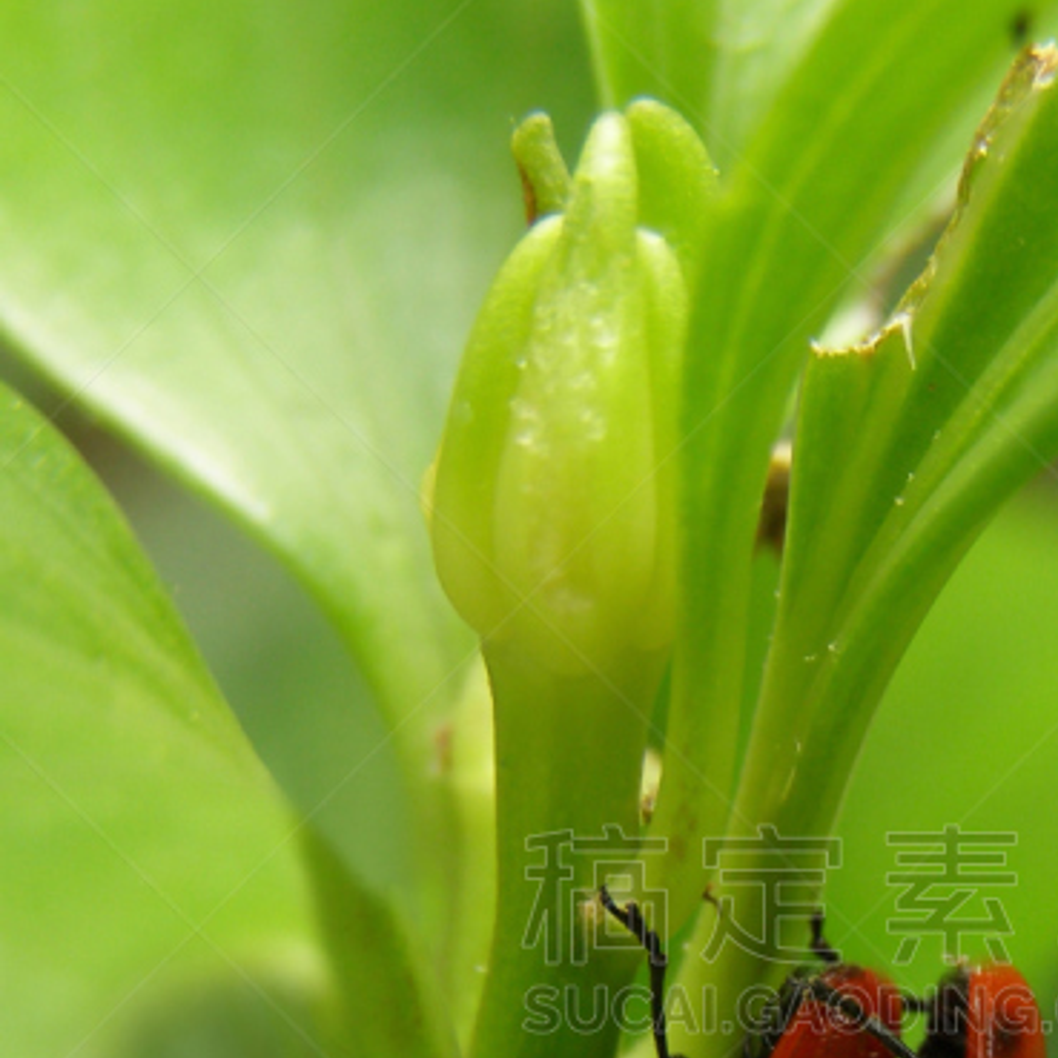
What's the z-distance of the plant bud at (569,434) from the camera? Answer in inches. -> 2.3 in
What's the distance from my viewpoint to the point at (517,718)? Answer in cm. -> 6.1 cm
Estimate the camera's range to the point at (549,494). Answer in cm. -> 5.9 cm
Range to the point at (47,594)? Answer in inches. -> 2.3 in
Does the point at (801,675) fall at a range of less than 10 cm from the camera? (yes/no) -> yes
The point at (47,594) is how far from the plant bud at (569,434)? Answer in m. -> 0.011 m
